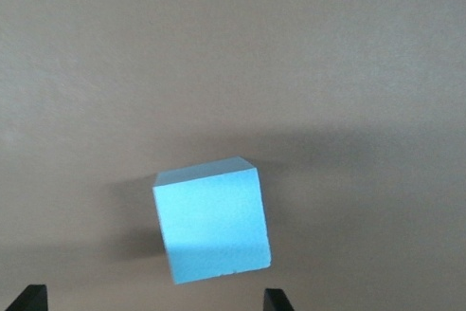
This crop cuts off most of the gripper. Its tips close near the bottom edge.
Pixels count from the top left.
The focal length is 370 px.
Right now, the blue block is 64 mm from the gripper tips.
